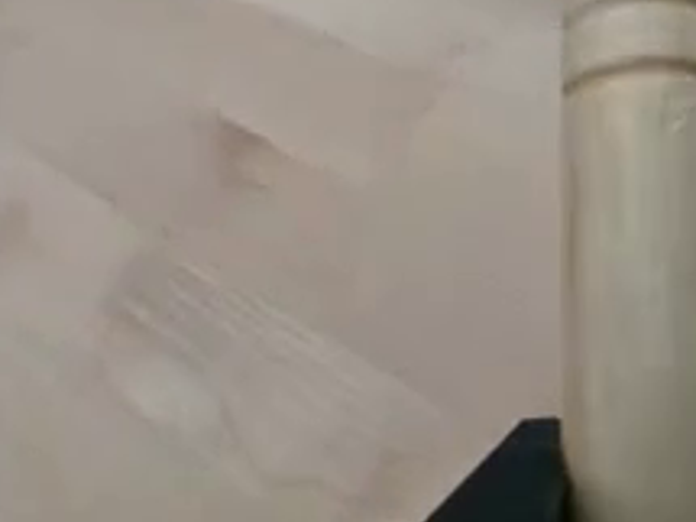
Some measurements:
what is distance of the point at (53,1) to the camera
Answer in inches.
Somewhere near 18.4 in.

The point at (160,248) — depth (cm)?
Roughly 35.4 cm from the viewpoint.

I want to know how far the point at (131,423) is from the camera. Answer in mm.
I'd say 315 mm.

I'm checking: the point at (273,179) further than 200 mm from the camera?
yes

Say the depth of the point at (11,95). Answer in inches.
It's 17.1 in away.

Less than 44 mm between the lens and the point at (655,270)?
no

